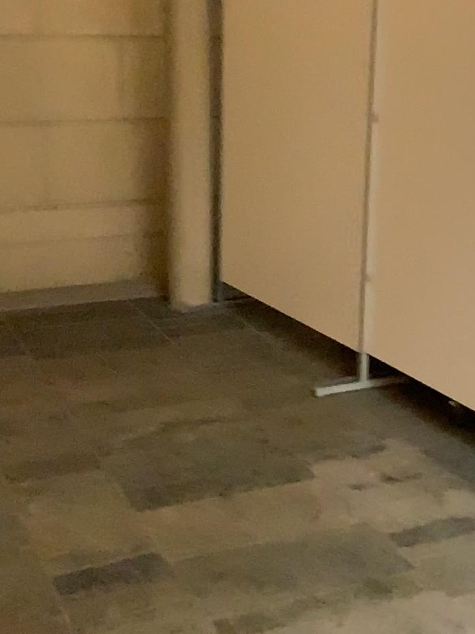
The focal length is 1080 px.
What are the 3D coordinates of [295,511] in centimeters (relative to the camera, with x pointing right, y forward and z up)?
(17, 322, -58)

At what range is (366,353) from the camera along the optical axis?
13.7 feet

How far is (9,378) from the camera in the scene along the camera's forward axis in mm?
4262

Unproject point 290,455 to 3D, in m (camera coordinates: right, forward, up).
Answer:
(0.18, 3.62, -0.46)

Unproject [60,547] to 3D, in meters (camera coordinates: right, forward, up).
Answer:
(-0.48, 3.01, -0.63)

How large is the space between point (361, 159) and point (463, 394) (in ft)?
3.17

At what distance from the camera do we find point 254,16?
15.0 feet

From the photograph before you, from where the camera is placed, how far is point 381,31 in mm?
3769

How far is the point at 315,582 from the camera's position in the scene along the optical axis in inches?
111

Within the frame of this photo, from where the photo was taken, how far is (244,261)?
4923 mm

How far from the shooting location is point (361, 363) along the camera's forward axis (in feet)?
14.2

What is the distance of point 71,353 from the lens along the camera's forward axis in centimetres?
455

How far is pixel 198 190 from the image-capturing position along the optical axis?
4.92 m
